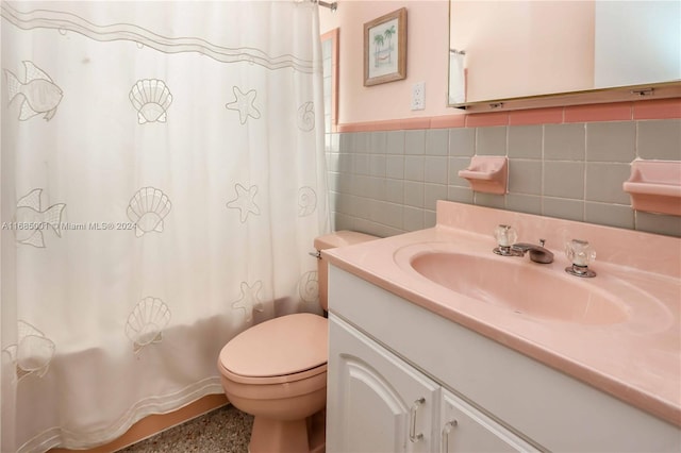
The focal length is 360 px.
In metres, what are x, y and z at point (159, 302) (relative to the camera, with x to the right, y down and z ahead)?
(-0.64, 0.27, 1.28)

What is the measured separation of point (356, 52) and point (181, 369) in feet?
4.78

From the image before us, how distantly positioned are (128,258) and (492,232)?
116 cm

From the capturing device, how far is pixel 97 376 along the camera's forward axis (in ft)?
3.93

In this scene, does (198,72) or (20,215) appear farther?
(198,72)

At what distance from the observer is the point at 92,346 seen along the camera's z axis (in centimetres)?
117

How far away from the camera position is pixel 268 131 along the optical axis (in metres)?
1.43

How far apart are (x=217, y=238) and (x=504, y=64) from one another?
1.11 meters

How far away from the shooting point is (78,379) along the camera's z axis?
1.16 metres

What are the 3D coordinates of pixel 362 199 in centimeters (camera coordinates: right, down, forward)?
(9, -12, 156)

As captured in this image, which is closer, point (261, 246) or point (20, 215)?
point (20, 215)

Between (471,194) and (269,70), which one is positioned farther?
(269,70)

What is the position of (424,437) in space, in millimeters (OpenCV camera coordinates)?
(168, 424, 729)

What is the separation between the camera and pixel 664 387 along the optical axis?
42 cm

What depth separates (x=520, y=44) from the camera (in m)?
0.99

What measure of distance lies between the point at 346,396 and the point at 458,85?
964 millimetres

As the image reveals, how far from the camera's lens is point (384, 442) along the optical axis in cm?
83

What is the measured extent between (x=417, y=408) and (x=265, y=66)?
4.14 feet

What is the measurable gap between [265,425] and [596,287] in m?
1.07

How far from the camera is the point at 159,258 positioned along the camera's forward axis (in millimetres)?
1257

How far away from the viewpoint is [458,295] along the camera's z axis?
0.69 meters
